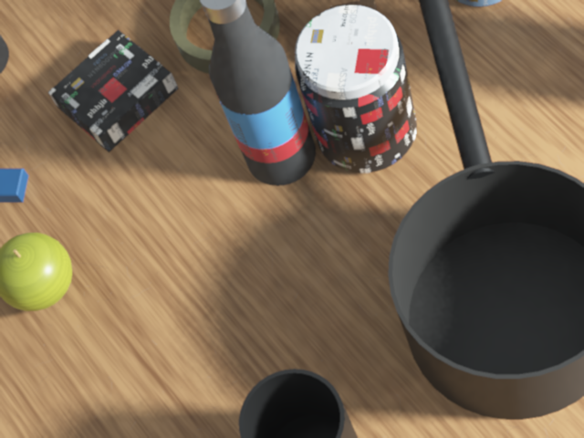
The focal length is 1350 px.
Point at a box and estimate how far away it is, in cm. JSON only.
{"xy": [113, 90], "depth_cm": 116.8}
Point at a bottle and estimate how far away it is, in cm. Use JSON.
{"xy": [258, 95], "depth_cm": 100.6}
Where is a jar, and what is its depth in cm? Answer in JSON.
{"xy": [356, 88], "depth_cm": 100.6}
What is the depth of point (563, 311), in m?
1.029
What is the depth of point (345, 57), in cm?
101.8
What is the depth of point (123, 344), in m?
1.087
